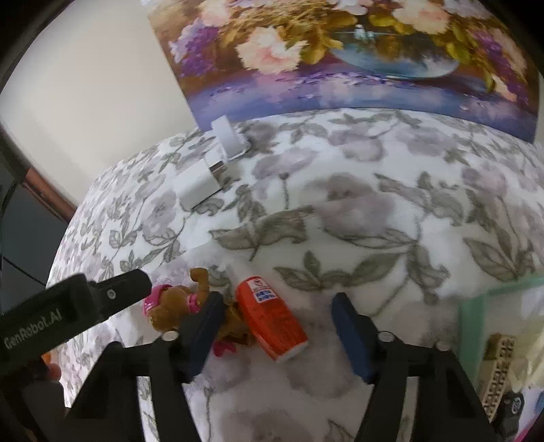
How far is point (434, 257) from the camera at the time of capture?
0.363ft

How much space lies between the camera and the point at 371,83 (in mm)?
182

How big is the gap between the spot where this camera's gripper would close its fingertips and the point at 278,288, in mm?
9

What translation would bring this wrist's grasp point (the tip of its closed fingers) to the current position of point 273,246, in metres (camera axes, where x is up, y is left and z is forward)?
(0.031, 0.003, 0.023)

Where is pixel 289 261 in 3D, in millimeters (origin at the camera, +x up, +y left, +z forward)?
(-15, -10, 144)

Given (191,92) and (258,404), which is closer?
(258,404)

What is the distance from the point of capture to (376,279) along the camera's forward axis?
4.68 inches

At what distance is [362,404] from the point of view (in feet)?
0.279

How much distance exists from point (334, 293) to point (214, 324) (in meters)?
0.074

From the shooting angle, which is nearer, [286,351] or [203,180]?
[286,351]

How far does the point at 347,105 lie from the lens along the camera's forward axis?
0.712ft

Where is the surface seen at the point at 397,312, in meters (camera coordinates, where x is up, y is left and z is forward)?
(-0.044, -0.073, 0.105)

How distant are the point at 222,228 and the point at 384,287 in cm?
13.6

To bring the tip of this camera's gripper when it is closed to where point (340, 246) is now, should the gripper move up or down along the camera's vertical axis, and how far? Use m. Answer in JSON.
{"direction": "up", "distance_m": 0.032}

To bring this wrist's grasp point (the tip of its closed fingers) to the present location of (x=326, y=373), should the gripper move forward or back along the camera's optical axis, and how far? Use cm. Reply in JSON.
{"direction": "back", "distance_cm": 2.7}

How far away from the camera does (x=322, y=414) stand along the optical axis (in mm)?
89

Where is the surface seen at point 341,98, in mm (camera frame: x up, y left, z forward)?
(179, -84, 212)

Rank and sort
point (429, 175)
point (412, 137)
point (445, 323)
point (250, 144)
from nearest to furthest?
point (445, 323)
point (429, 175)
point (412, 137)
point (250, 144)

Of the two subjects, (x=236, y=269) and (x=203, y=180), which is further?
(x=203, y=180)

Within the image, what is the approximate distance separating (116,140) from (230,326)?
0.556 metres

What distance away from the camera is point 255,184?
0.192 m

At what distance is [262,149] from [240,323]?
18.1 centimetres

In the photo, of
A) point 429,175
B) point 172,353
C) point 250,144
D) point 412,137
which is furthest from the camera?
point 250,144

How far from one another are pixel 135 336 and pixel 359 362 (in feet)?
0.628

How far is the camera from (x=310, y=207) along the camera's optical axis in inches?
5.81

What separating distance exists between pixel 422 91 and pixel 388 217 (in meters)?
0.199

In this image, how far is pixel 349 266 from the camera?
0.129 m
